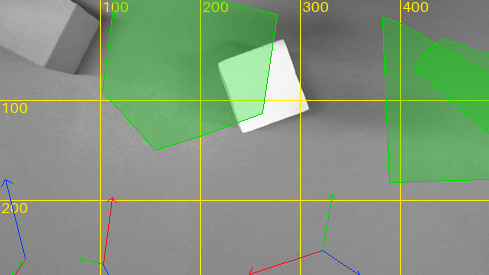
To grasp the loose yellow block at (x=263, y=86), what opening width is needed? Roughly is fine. 6 cm
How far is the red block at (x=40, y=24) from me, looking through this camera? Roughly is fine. 29 cm
